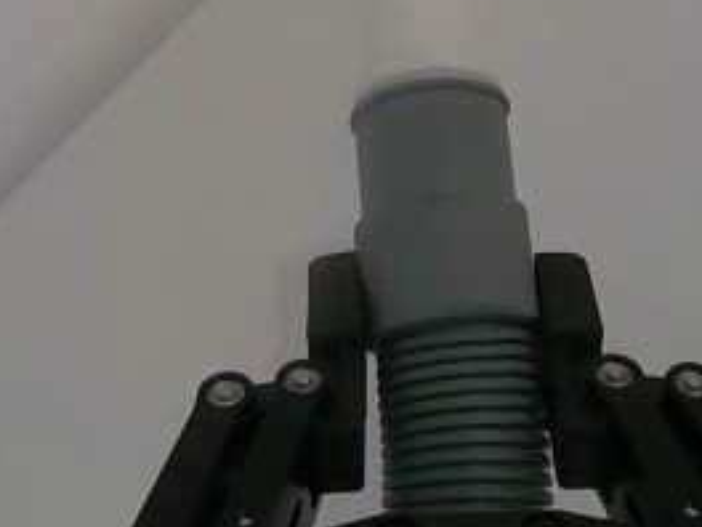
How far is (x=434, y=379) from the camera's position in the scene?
0.149m

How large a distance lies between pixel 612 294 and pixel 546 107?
6.1cm

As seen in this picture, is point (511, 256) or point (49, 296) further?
point (49, 296)

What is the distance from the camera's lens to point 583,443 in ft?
0.469

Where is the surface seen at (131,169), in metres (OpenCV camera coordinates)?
(-0.072, -0.032, 0.350)

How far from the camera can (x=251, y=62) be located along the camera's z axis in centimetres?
35.2

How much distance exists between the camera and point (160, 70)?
0.372 m

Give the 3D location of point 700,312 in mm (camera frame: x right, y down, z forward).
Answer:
(81, 11, 239)

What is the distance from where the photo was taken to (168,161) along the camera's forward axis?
34.4 centimetres

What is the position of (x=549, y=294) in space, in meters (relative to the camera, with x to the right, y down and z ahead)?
(0.029, 0.004, 0.153)

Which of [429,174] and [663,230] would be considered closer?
[429,174]

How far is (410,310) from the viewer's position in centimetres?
15.1

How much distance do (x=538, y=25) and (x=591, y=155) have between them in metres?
0.052

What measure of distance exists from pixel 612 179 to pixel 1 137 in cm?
26.0

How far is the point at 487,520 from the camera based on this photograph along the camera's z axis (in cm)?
11.2

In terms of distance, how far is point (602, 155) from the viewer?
267 millimetres

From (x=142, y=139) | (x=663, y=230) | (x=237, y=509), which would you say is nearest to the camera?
(x=237, y=509)

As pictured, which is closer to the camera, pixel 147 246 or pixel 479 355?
pixel 479 355

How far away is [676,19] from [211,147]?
15.0cm

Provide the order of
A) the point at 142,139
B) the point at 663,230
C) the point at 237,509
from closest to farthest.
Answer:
1. the point at 237,509
2. the point at 663,230
3. the point at 142,139

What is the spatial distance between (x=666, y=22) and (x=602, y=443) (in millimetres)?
172

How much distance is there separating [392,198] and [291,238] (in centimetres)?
15.2

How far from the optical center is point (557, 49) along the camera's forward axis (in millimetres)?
291
